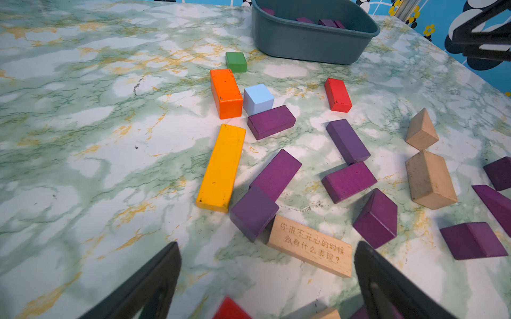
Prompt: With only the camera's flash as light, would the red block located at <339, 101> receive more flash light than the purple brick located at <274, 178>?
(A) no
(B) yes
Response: (A)

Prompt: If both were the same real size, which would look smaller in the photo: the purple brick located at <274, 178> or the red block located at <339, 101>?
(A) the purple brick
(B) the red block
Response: (B)

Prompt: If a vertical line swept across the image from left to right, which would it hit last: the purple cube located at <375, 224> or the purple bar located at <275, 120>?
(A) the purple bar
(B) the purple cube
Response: (B)

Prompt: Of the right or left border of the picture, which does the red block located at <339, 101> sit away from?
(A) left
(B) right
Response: (A)

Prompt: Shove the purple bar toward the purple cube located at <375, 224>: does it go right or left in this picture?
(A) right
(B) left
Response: (A)

